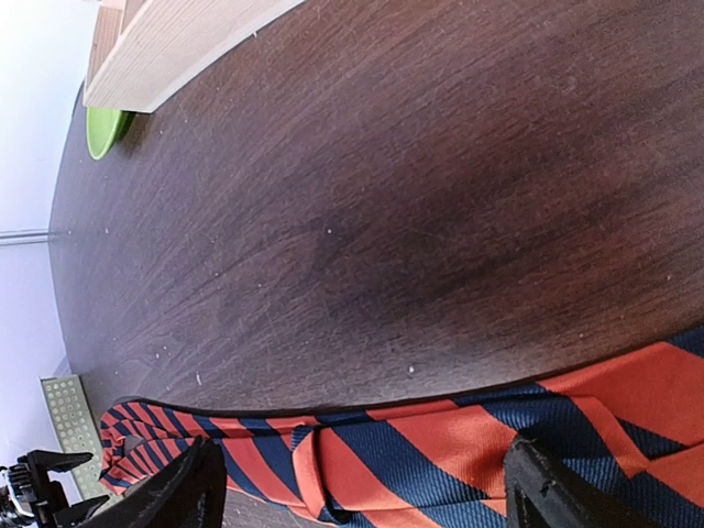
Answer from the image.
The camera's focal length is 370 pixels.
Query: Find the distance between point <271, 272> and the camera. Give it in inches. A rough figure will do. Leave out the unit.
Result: 6
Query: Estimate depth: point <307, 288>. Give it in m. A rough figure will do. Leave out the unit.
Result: 0.14
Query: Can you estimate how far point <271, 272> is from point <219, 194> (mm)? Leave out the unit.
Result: 54
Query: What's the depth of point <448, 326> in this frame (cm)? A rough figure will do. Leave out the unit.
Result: 11
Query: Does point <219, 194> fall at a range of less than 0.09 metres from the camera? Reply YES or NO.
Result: NO
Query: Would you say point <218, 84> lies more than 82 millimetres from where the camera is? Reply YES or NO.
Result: YES
